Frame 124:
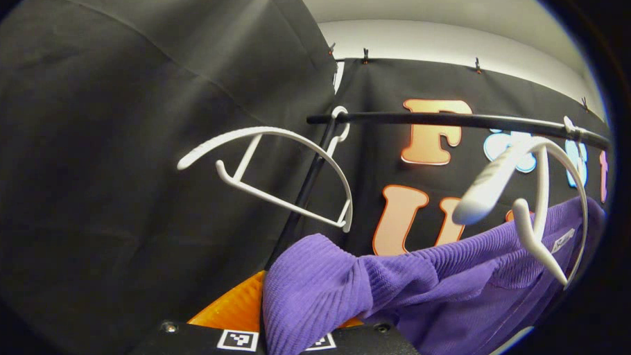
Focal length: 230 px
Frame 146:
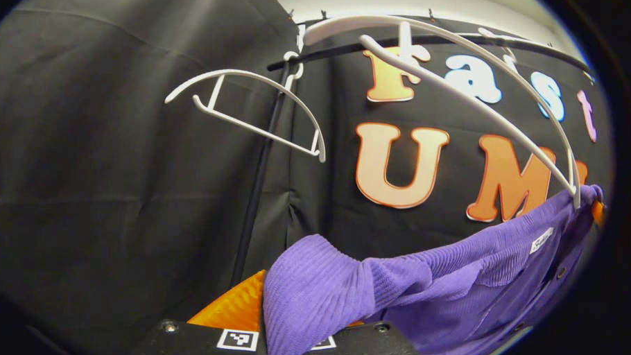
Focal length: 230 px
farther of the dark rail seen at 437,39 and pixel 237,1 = pixel 237,1
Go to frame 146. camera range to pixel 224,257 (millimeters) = 591
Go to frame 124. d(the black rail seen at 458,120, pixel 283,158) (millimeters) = 532
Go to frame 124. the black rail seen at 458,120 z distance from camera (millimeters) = 212
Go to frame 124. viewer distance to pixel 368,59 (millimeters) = 948
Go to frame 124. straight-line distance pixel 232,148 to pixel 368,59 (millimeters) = 895
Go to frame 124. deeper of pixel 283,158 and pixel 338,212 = pixel 338,212
